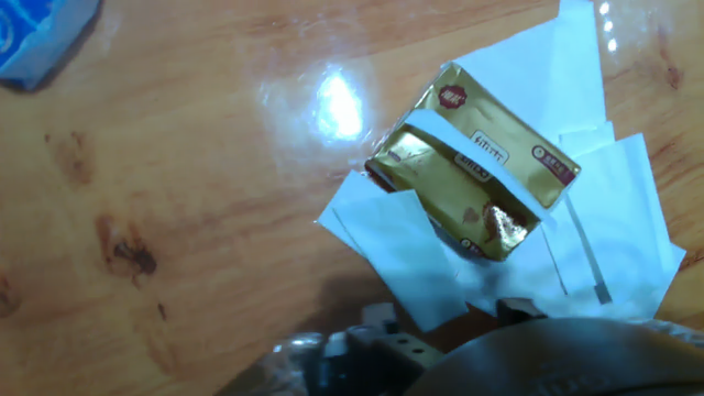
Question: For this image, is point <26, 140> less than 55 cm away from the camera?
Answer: yep

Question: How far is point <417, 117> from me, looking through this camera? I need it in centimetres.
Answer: 31.5 cm

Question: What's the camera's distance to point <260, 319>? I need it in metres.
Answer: 0.389 m

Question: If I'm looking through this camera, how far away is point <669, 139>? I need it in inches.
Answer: 15.8 in

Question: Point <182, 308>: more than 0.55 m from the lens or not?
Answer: nope

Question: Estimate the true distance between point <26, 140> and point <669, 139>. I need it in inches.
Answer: 19.6 in

